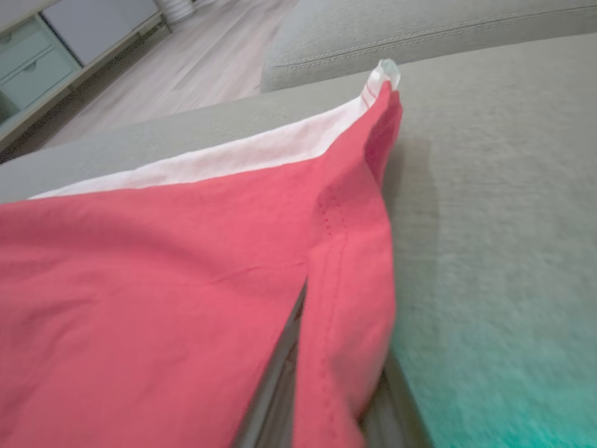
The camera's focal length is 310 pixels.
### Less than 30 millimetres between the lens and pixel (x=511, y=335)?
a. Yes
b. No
b.

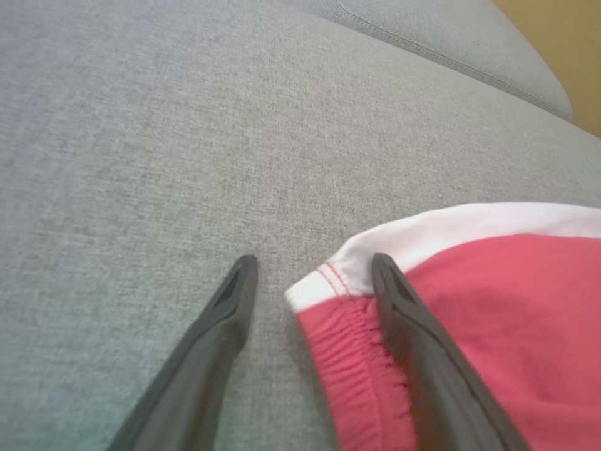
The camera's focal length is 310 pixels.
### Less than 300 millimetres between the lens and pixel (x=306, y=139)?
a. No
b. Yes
b.

